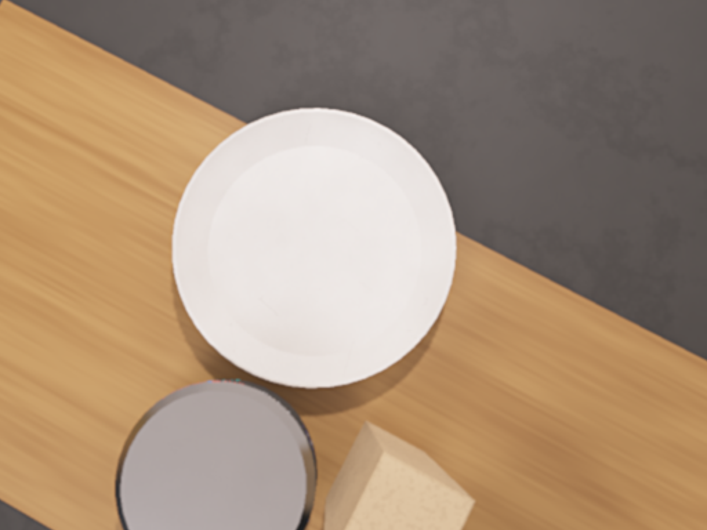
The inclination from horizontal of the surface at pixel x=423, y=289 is 41 degrees.
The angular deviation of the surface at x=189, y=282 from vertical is 44 degrees.
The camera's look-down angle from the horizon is 81 degrees.
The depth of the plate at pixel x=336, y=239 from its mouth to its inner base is 1.3 cm.
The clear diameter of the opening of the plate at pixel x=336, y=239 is 13.0 cm.
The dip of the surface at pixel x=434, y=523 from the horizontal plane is 0 degrees.
